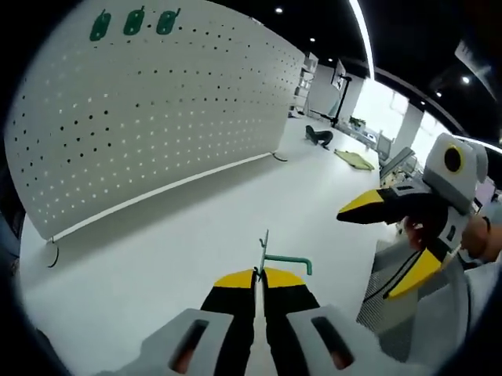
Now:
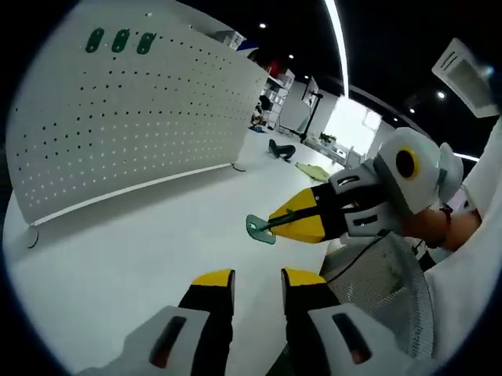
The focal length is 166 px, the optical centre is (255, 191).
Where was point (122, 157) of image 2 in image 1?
[150, 155]
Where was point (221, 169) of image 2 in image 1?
[262, 160]
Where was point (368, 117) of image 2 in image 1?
[395, 100]
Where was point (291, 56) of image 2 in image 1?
[312, 39]
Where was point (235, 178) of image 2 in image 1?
[278, 169]
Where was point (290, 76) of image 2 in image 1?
[314, 59]
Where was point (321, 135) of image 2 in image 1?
[351, 118]
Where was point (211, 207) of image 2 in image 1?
[258, 206]
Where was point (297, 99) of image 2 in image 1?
[326, 82]
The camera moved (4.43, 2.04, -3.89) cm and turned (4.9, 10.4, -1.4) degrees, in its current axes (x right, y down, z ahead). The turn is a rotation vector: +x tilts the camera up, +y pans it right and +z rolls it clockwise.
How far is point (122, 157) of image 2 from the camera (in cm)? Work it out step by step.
In image 1: (150, 155)
Lens distortion: too large to triangulate
Depth by eye ≈ 25.3 cm
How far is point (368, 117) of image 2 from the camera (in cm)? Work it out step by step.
In image 1: (395, 100)
Lens distortion: too large to triangulate
Depth by eye ≈ 416.6 cm
